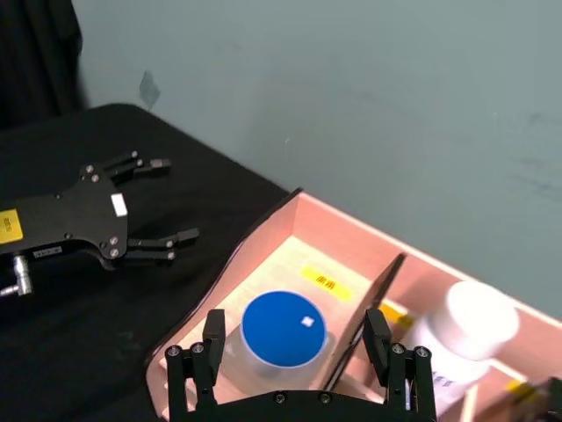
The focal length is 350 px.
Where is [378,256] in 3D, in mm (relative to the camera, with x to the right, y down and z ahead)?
(88, 40, 303)

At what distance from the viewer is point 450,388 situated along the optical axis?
0.626 feet

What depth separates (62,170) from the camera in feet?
1.74

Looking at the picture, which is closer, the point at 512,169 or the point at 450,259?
the point at 512,169

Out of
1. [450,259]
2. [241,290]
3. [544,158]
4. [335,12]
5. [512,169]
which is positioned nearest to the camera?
[241,290]

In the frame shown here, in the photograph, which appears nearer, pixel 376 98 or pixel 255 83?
pixel 376 98

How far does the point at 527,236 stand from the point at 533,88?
0.16m

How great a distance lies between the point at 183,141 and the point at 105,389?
44.2 cm

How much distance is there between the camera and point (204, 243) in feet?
1.47

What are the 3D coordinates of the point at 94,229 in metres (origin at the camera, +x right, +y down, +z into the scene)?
(-0.142, 0.014, 0.265)

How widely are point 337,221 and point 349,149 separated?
7.23 inches

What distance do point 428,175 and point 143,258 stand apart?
1.081ft

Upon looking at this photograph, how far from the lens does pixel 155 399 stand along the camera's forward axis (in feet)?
0.87

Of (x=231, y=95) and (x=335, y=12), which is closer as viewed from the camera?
(x=335, y=12)

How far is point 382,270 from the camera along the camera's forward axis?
30.9 cm

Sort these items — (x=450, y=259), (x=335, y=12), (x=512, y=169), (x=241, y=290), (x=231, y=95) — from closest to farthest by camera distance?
1. (x=241, y=290)
2. (x=512, y=169)
3. (x=335, y=12)
4. (x=450, y=259)
5. (x=231, y=95)

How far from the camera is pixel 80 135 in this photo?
2.015ft

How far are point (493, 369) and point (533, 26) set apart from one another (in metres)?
0.28

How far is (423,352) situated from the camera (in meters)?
0.14

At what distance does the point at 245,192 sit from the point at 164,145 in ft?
0.64

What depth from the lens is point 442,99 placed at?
0.37 metres

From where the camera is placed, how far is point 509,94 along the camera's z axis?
32.8 centimetres

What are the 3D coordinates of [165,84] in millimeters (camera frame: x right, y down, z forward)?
(-212, -236, 644)
